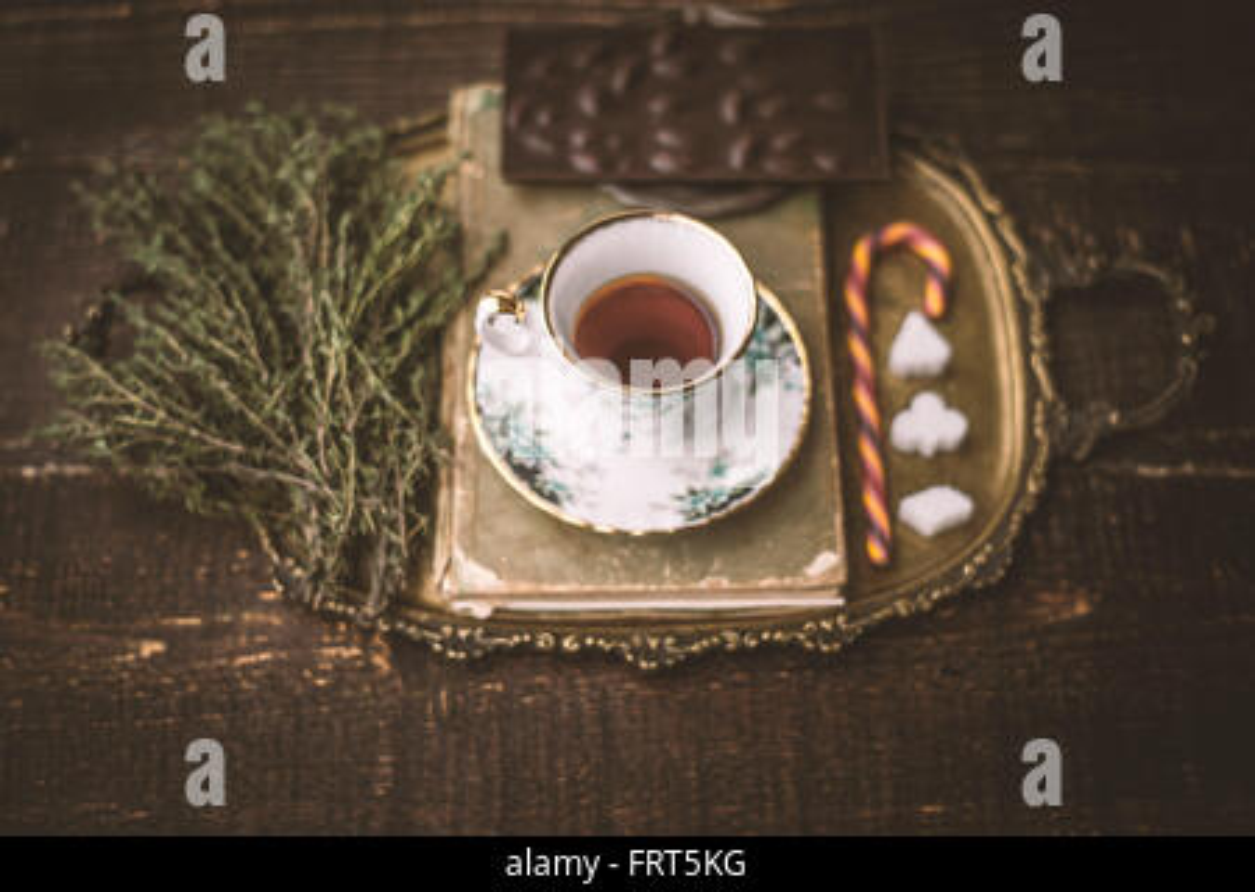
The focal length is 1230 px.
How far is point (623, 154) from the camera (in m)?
0.524
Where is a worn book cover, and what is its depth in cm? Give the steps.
Pixel: (598, 561)
Opposite edges: (497, 87), (698, 611)
Span in pixels = √((698 - 497)² + (611 - 87)²) = 561 px
Actual span ≈ 22.8 cm
Distance = focal length · actual span / span in pixels = 1230 · 22.8 / 561 = 50.0 cm
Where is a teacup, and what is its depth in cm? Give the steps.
Pixel: (623, 263)
Opposite edges: (478, 319), (754, 282)
Span in pixels = √((754 - 478)² + (319 - 282)²) = 278 px
Actual span ≈ 10.6 cm
Distance = focal length · actual span / span in pixels = 1230 · 10.6 / 278 = 46.9 cm
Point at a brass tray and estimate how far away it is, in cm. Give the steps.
Pixel: (974, 386)
Opposite edges: (322, 611), (1175, 277)
Span in pixels = √((1175 - 322)² + (611 - 277)²) = 916 px
Actual span ≈ 39.0 cm
Distance = focal length · actual span / span in pixels = 1230 · 39.0 / 916 = 52.4 cm
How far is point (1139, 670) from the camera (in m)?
0.510
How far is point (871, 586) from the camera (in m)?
0.512
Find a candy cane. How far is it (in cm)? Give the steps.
Pixel: (868, 366)
Opposite edges: (868, 558), (896, 224)
Span in pixels = √((896 - 868)² + (558 - 224)²) = 335 px
Actual span ≈ 14.6 cm
Distance = focal length · actual span / span in pixels = 1230 · 14.6 / 335 = 53.6 cm
